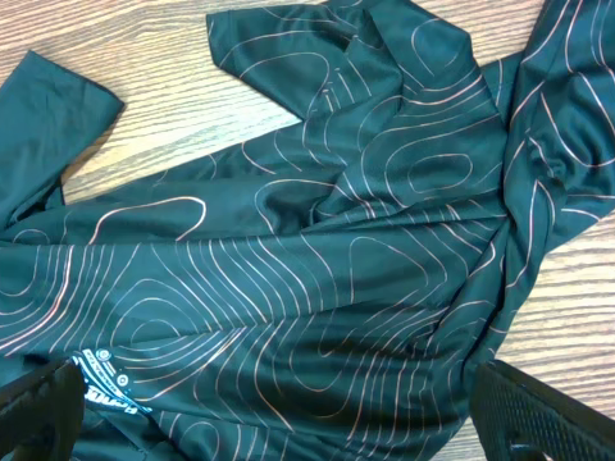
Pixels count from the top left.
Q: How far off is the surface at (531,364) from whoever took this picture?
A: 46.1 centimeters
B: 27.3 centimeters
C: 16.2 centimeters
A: B: 27.3 centimeters
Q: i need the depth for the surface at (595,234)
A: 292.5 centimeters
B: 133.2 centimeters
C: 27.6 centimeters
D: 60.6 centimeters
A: C: 27.6 centimeters
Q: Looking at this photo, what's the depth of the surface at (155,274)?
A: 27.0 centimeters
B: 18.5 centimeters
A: A: 27.0 centimeters
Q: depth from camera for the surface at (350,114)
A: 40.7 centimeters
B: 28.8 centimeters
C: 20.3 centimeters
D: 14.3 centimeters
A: B: 28.8 centimeters
